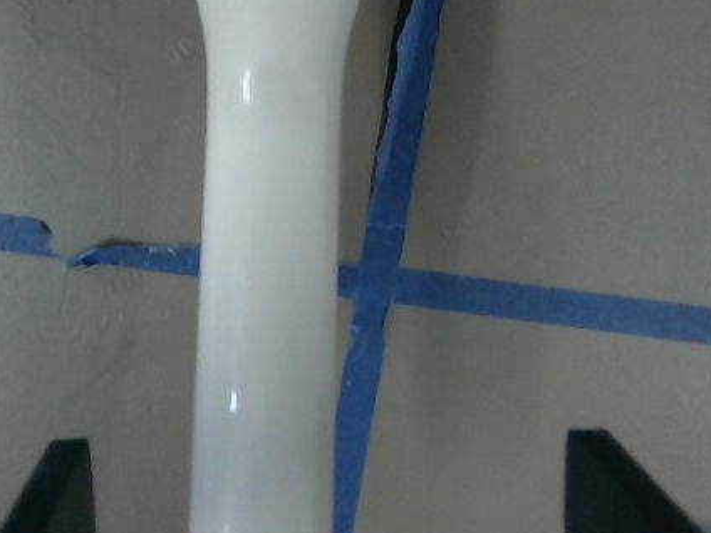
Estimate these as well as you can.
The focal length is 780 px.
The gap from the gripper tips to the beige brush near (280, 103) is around 79 millimetres.
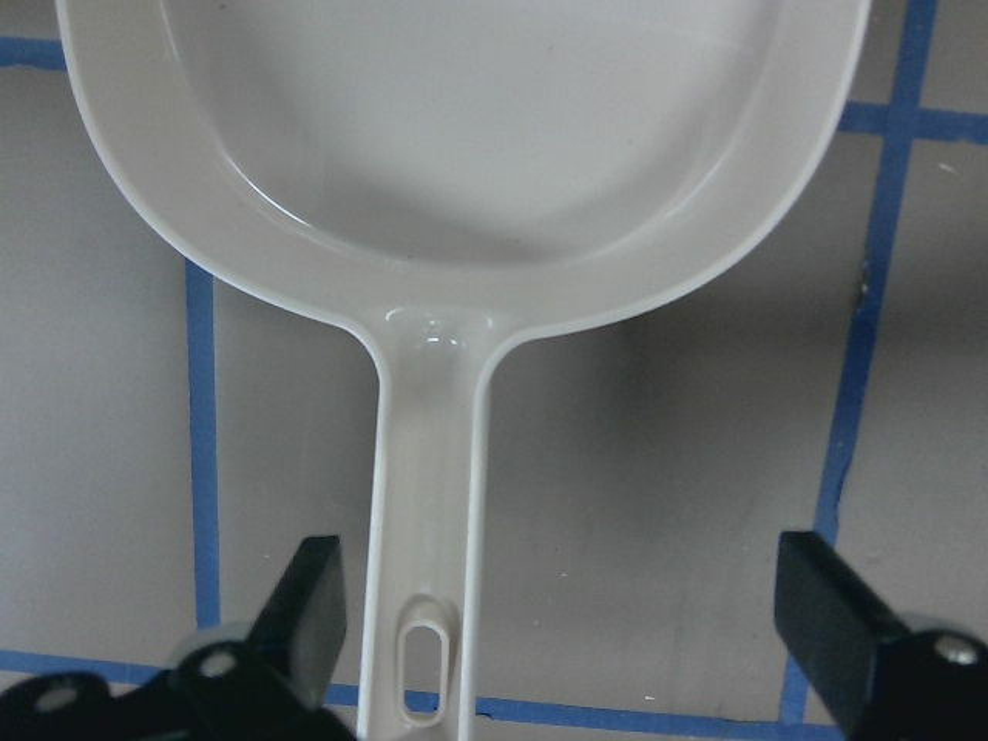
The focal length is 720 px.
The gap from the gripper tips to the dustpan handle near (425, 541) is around 52 millimetres.
